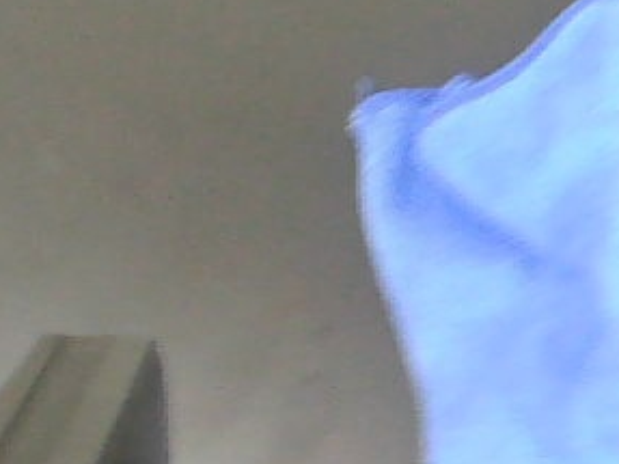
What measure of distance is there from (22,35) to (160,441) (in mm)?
285

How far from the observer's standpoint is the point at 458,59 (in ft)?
1.092

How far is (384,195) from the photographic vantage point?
12.33 inches

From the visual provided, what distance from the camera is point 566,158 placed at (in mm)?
277

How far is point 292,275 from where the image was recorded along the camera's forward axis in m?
0.322

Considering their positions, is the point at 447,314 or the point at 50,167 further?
the point at 50,167

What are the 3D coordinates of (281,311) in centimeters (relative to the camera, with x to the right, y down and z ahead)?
(-0.8, 2.3, 31.9)

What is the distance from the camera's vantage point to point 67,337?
0.356ft

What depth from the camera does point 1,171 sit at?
357 mm

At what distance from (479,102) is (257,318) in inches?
3.54

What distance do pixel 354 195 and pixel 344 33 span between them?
5.7 centimetres

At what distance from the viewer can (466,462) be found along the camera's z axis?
10.39 inches

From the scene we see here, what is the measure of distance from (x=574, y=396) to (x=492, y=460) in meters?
0.026

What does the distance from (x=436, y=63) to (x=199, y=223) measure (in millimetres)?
89

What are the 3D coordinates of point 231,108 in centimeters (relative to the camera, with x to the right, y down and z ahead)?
(-2.5, -3.9, 34.6)

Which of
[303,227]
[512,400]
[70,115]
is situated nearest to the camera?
[512,400]

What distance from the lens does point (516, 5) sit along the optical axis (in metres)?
0.334

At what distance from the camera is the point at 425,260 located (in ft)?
0.986

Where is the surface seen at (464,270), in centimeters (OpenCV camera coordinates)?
(4.2, 1.1, 29.3)

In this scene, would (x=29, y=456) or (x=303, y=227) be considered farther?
(x=303, y=227)

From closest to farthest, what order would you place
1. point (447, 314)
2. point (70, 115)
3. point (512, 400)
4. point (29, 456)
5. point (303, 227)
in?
point (29, 456), point (512, 400), point (447, 314), point (303, 227), point (70, 115)

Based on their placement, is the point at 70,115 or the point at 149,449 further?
the point at 70,115

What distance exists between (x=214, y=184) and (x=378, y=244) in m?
0.059
